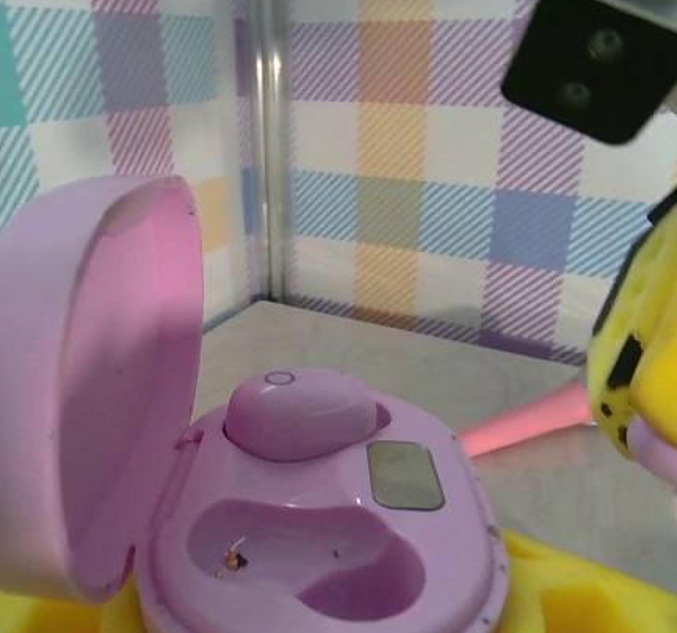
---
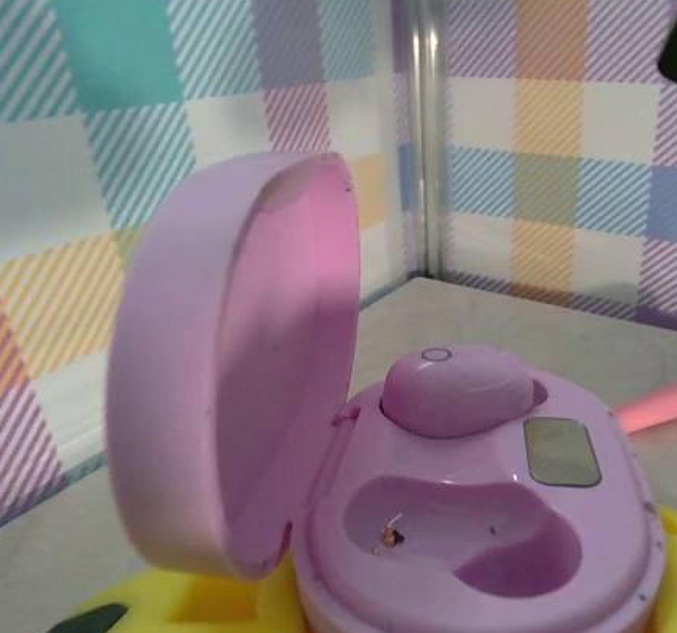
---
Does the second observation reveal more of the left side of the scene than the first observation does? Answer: yes
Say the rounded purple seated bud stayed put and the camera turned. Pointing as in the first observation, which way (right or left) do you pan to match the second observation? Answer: left
